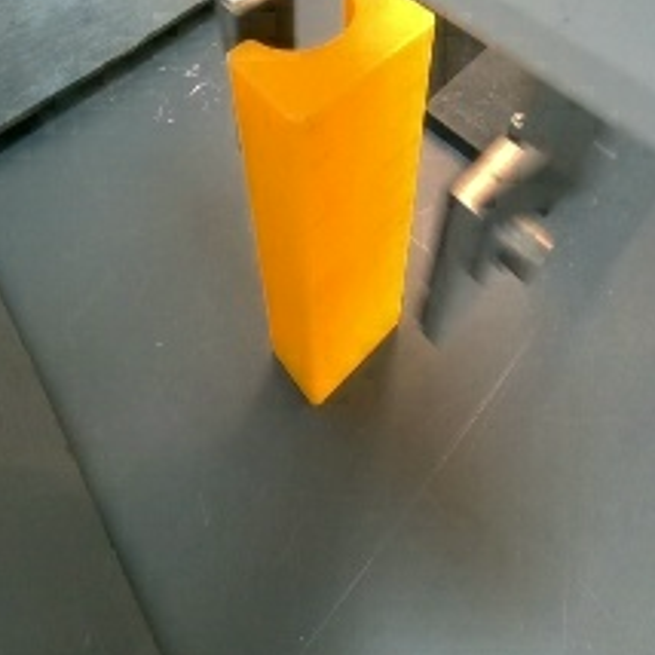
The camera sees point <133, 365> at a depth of 7.7 inches.
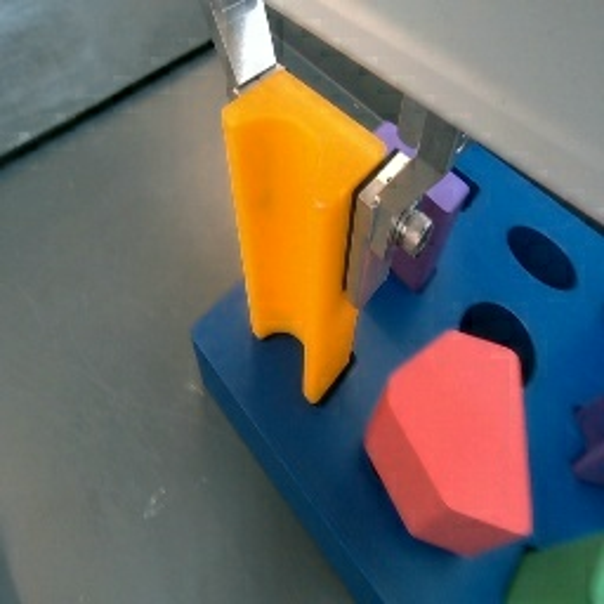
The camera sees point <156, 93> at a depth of 14.3 inches.
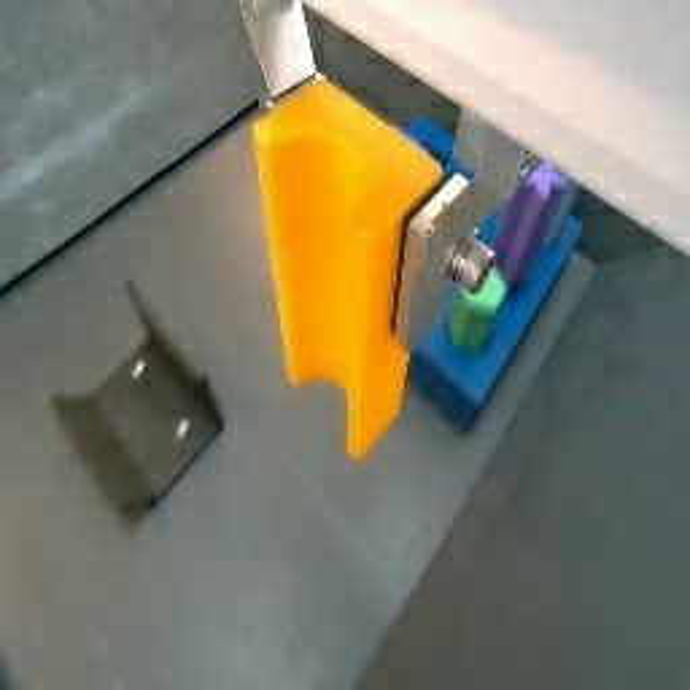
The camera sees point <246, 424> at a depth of 16.5 inches.
